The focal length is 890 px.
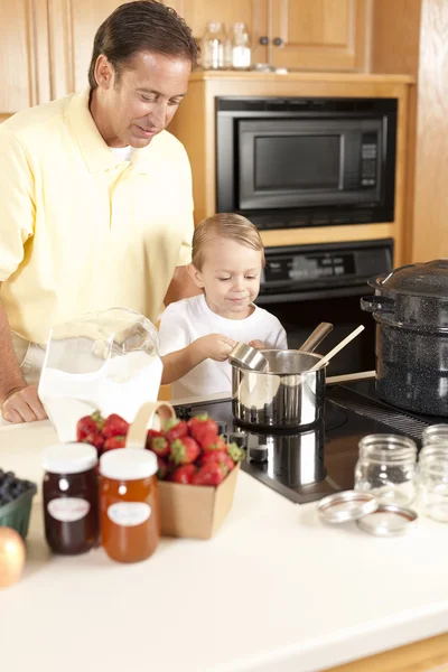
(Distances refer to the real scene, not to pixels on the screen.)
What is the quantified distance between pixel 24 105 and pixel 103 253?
1109mm

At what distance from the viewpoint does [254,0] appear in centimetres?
318

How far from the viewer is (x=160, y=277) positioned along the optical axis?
2146 mm

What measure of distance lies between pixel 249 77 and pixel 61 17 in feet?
2.10

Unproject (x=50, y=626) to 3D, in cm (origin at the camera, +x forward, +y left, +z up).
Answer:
(92, 18, -30)

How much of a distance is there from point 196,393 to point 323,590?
0.99 metres

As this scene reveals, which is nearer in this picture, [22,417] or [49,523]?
[49,523]

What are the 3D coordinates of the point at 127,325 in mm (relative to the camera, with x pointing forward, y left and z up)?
(1528, 167, 18)

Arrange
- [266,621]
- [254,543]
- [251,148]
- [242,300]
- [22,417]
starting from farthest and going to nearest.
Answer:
1. [251,148]
2. [242,300]
3. [22,417]
4. [254,543]
5. [266,621]

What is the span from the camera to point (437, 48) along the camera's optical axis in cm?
329

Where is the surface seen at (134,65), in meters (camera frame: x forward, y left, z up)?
(1.78, 0.18, 0.54)

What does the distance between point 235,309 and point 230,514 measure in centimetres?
86

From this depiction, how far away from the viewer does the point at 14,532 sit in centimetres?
103

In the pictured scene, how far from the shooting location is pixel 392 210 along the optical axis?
3379mm

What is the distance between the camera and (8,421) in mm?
1669

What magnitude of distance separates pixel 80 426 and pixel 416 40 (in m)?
2.60

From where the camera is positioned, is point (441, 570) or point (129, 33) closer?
point (441, 570)

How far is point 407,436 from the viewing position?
1479 millimetres

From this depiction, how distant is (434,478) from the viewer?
3.95 ft

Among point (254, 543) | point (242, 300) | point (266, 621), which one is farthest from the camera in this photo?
point (242, 300)

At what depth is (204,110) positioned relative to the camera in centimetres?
295

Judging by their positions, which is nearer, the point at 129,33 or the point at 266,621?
the point at 266,621

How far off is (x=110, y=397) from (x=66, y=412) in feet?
0.27
